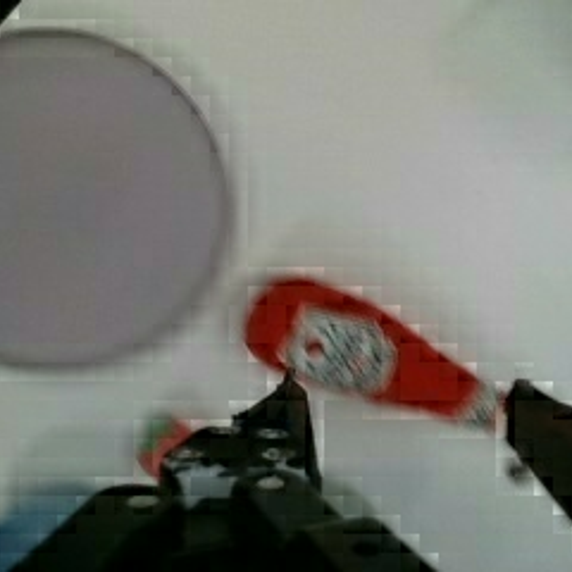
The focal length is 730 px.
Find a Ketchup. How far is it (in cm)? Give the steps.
Position in the image: (365, 361)
Edges: (359, 397), (392, 315)
Apparent span = √((392 - 359)² + (397 - 315)²) = 88 px
True span ≈ 6.2 cm
Distance from the camera = focal length × true span / apparent span = 730 × 6.2 / 88 = 51.4 cm
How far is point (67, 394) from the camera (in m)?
0.549
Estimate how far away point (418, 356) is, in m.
0.516
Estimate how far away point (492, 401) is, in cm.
53.3
